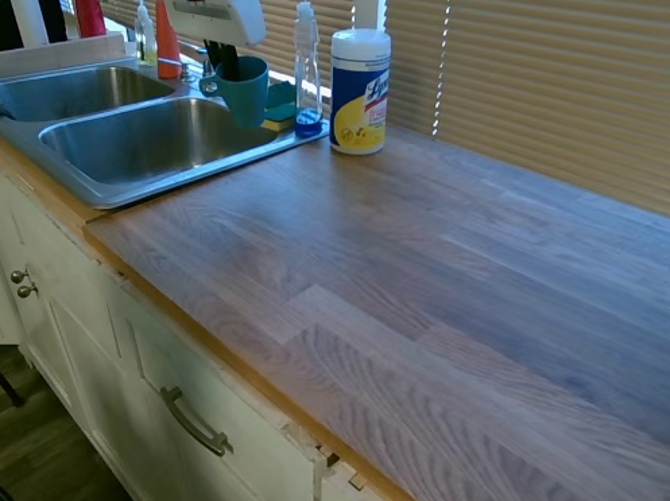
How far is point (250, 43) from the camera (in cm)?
75.6
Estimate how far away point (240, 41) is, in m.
0.763
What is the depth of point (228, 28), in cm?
76.7
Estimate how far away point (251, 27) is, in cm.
74.4
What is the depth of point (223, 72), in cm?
85.4
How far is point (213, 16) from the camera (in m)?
0.776
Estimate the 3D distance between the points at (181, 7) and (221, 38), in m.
0.097
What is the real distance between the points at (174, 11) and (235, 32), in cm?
14.7
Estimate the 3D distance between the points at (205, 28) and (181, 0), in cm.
6.1
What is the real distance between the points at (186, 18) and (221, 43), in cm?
7.4
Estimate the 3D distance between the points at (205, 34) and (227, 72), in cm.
6.4
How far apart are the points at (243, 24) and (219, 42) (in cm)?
9.4
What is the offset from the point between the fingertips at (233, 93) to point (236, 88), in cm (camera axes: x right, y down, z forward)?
0.6, -0.6, -1.3
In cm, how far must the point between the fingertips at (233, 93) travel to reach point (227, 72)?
4.8
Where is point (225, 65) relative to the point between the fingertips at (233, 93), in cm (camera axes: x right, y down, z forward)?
-0.5, -3.2, -4.9
